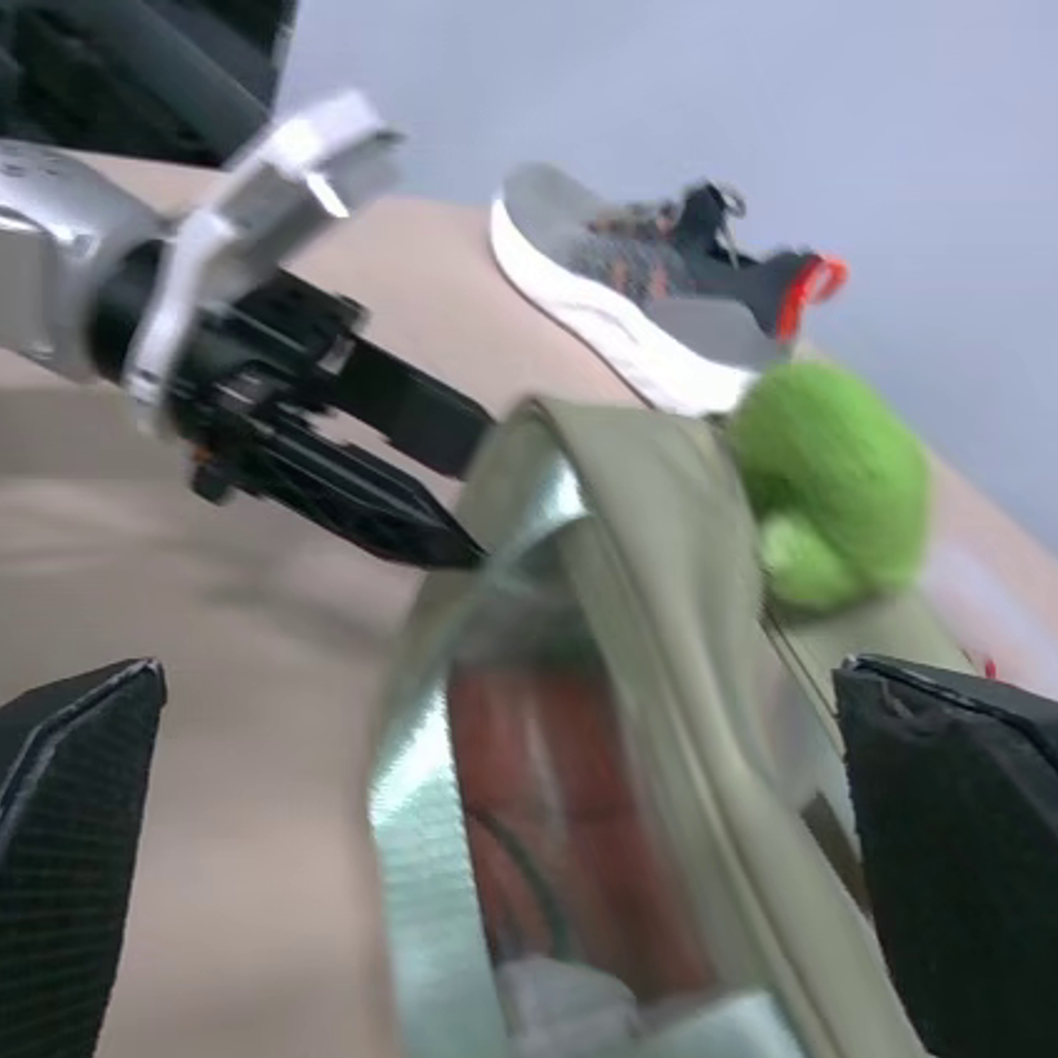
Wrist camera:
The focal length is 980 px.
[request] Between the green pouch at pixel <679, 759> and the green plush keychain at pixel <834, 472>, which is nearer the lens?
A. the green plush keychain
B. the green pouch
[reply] B
